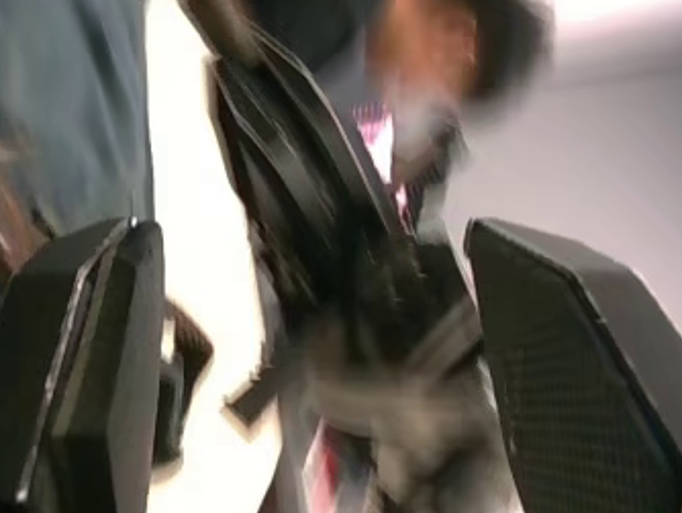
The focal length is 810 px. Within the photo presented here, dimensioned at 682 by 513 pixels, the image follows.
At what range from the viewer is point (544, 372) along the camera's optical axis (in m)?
0.08

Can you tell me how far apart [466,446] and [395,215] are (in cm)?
9.0

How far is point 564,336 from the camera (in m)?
0.08

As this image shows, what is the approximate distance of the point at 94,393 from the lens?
6.3cm

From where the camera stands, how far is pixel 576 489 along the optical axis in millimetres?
75

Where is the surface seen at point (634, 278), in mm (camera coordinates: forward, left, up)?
(76, -27, -2)

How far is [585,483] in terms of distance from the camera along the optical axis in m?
0.07

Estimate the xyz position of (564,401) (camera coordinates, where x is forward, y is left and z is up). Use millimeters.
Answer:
(77, -20, -13)

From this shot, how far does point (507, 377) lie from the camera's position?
0.10m

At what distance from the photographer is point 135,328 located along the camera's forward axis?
73mm

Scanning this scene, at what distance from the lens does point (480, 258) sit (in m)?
0.10

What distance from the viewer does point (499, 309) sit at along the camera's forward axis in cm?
9.9

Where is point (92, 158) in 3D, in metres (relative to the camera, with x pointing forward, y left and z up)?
(0.315, 0.100, 0.039)

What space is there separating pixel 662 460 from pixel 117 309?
4.5 centimetres
